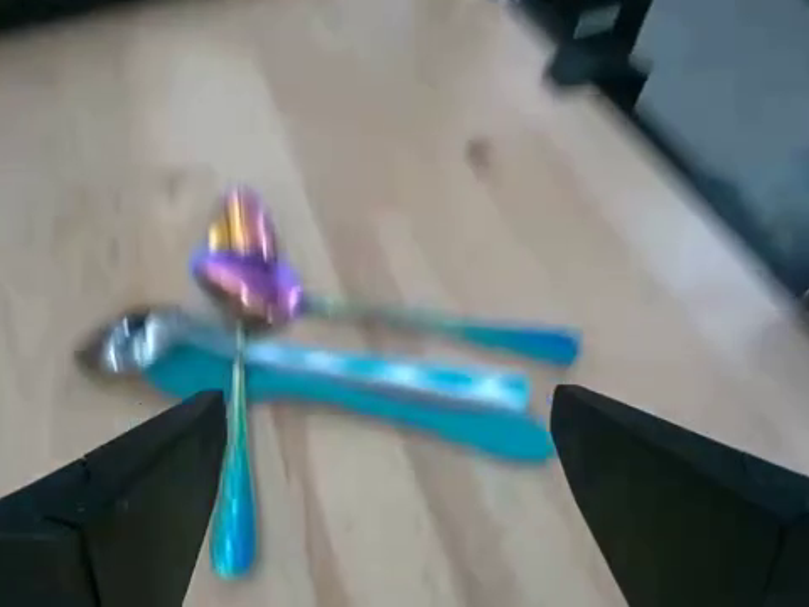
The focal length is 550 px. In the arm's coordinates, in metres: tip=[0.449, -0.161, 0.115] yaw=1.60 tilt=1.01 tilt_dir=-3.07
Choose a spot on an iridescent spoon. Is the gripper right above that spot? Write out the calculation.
Iridescent spoon: pixel (241, 279)
Going straight down, the gripper lands at: (384, 548)
Error right in the image ~ -0.058 m
Error up in the image ~ 0.110 m
Image right, in the arm's axes = (cos(yaw), sin(yaw)) = (cos(1.60), sin(1.60)) = (-0.029, 1.000)
Image up, in the arm's axes = (-sin(yaw), cos(yaw)) = (-1.000, -0.029)
Move = error right * image right + error up * image up = -0.058 * (-0.029, 1.000) + 0.110 * (-1.000, -0.029) = (-0.108, -0.061) m
New position = tip + move = (0.449, -0.161) + (-0.108, -0.061) = (0.341, -0.222) m
Length of the move = sqrt((-0.108)**2 + (-0.061)**2) = 0.124 m
Lined up (within 0.02 m)? 0.124 >= 0.02, so no
